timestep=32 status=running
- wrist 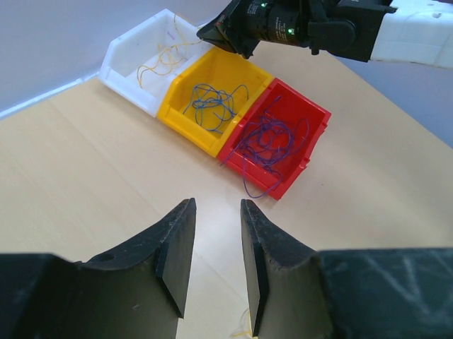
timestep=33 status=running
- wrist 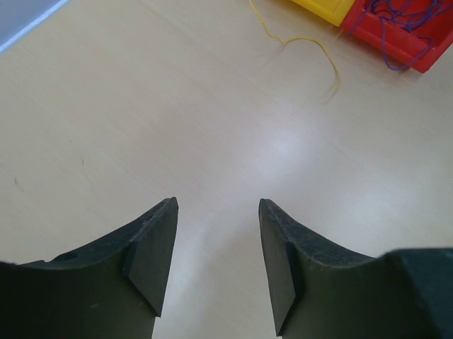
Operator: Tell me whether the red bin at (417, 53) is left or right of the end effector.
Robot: right
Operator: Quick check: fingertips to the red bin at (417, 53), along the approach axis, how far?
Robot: 240 mm
